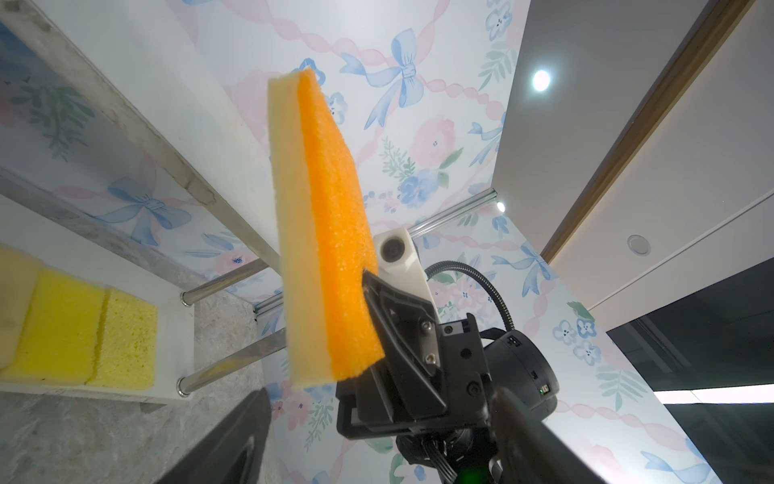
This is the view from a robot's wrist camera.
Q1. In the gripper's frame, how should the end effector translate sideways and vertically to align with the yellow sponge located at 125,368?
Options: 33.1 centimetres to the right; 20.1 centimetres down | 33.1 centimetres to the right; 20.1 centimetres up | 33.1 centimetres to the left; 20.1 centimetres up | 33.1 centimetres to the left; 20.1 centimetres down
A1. 33.1 centimetres to the left; 20.1 centimetres down

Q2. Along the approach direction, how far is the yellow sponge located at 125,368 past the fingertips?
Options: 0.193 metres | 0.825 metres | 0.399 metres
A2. 0.193 metres

